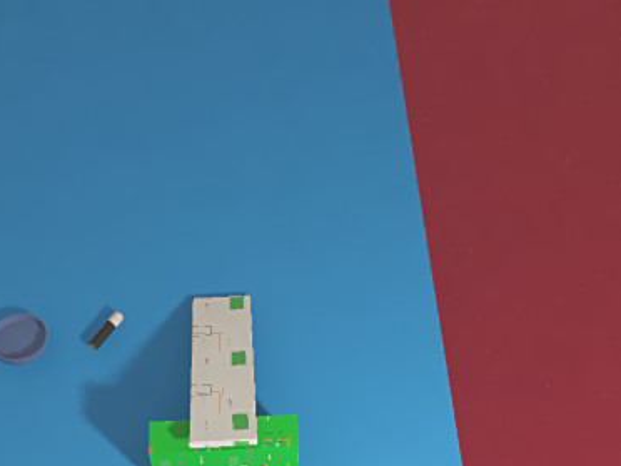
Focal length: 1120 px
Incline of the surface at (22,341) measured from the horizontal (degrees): 0
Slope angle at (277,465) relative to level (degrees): 90
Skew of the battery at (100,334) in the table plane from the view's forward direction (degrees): 28
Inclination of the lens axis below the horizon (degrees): 48
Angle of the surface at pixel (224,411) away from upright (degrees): 72
